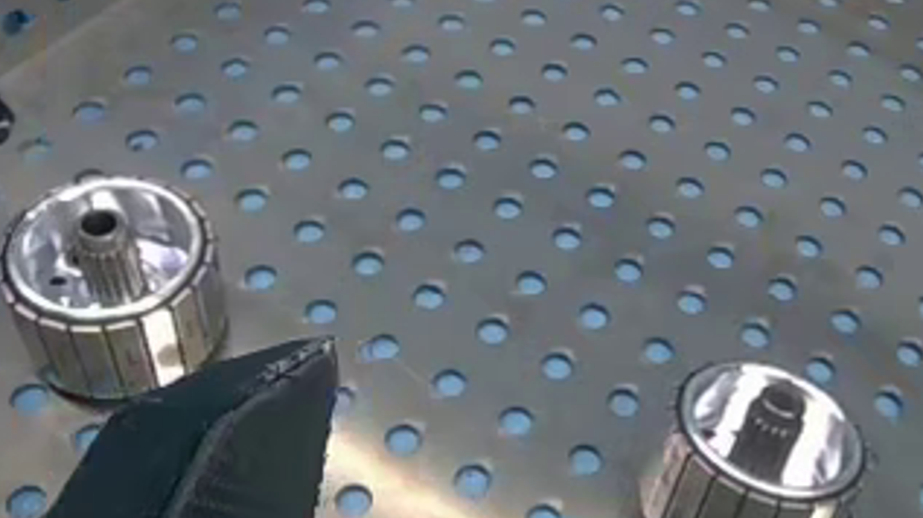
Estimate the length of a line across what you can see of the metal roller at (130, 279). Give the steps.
Actual span ≈ 3.7 cm
Edges: (19, 321), (213, 249)
Span in pixels = √((213 - 19)² + (321 - 249)²) = 207 px
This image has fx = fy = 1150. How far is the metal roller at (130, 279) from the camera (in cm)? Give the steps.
Distance from the camera = focal length · actual span / span in pixels = 1150 · 3.7 / 207 = 20.6 cm
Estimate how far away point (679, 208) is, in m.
0.290
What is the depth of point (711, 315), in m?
0.268
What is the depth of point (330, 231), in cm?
26.5
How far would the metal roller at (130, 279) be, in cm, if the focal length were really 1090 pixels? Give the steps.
Distance from the camera = focal length · actual span / span in pixels = 1090 · 3.7 / 207 = 19.5 cm
